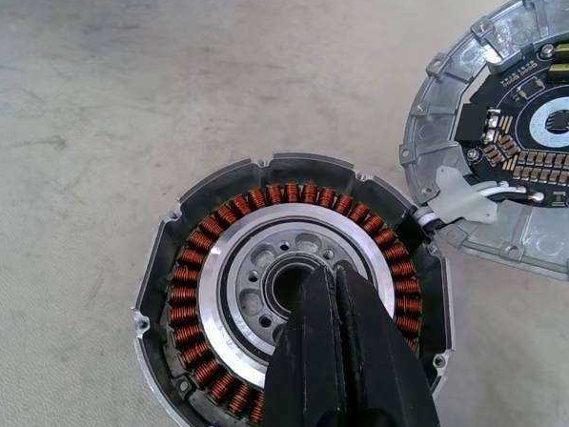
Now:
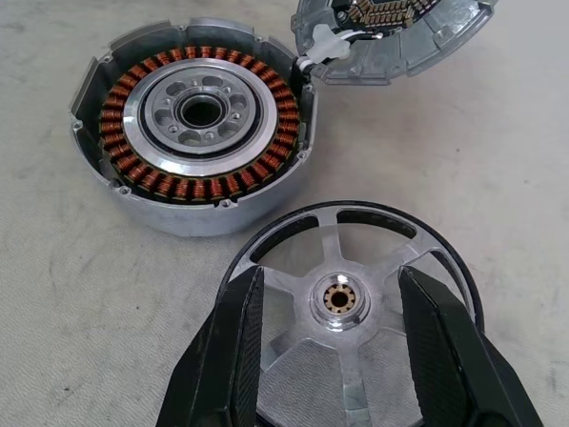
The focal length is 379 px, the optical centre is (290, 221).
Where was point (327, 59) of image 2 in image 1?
[461, 219]
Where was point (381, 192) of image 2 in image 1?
[515, 367]
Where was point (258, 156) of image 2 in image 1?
hidden
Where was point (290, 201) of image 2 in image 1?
hidden
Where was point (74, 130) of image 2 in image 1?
[140, 334]
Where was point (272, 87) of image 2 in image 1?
[380, 242]
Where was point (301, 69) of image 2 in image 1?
[421, 223]
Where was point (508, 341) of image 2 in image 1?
out of view
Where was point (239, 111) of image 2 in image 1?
hidden
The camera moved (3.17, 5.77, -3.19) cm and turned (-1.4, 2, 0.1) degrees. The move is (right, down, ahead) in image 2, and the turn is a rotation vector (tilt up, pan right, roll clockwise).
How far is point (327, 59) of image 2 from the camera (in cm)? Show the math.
Match in image 1: (461, 219)
Lens distortion: small
With the camera's turn undone = (461, 219) rotated by (1.4, -2, -0.1) degrees = (445, 210)
Disparity in y = 210 - 59 = 151 px
Pixels from centre = 210 - 221 = -11 px
Depth = (focal length * move down - pixels from centre * move ahead) / disparity = (379 * 5.77 - (-11) * (-3.19)) / 151 = (2186.83 - 35.09) / 151 = 2151.74 / 151 = 14.2 cm
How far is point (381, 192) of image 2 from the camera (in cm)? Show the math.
Match in image 1: (515, 367)
Lens distortion: small
With the camera's turn undone = (515, 367) rotated by (1.4, -2, -0.1) degrees = (496, 353)
Disparity in y = 353 - 192 = 161 px
Pixels from centre = 353 - 221 = 132 px
Depth = (focal length * move down - pixels from centre * move ahead) / disparity = (379 * 5.77 - 132 * (-3.19)) / 161 = (2186.83 - (-421.08)) / 161 = 2607.91 / 161 = 16.2 cm
